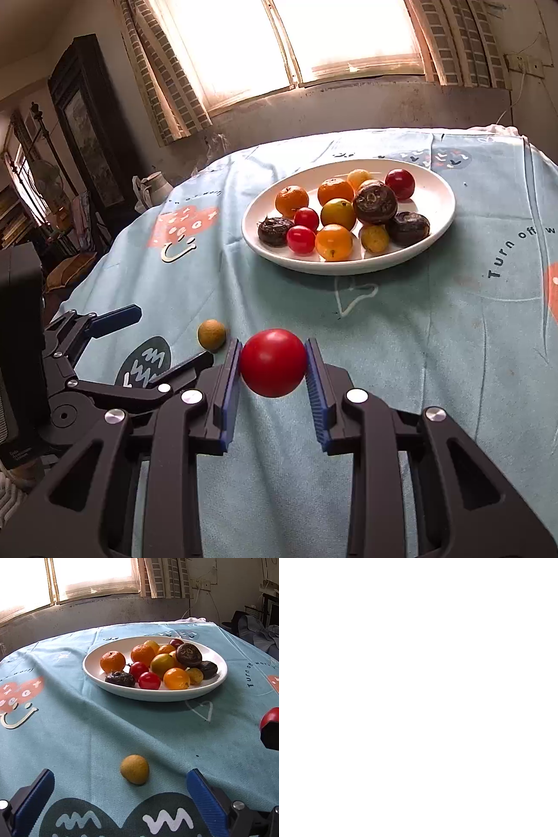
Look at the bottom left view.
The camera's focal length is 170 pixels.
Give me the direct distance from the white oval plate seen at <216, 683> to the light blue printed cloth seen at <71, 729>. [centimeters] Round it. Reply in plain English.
A string stretched from the white oval plate seen at <216, 683> to the light blue printed cloth seen at <71, 729> would measure 20 cm.
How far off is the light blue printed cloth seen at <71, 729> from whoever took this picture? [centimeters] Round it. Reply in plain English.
The light blue printed cloth seen at <71, 729> lies at roughly 21 cm from the camera.
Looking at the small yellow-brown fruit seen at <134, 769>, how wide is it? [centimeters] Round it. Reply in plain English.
A grasp on the small yellow-brown fruit seen at <134, 769> requires a jaw opening of about 3 cm.
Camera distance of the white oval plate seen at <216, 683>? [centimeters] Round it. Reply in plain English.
The white oval plate seen at <216, 683> has a depth from the camera of 19 cm.
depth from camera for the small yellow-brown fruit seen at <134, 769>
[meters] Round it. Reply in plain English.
Relative to the camera, the small yellow-brown fruit seen at <134, 769> sits at a depth of 0.14 m.
